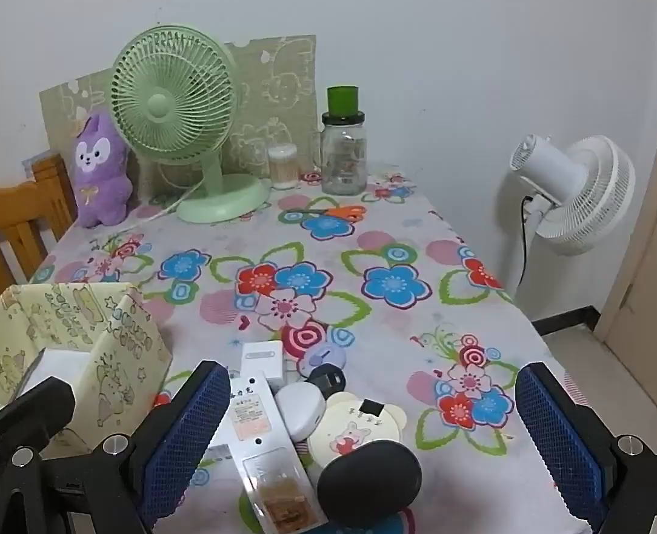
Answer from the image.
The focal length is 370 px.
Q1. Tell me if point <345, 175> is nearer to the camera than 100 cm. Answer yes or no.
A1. yes

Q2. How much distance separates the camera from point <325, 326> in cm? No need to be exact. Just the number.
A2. 38

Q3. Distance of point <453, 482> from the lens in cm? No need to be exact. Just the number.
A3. 23

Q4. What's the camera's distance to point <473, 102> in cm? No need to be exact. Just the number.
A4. 71

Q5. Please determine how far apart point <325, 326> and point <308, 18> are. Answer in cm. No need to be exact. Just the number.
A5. 56

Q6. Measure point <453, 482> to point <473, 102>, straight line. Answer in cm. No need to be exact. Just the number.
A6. 74

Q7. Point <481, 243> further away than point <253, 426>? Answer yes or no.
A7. yes

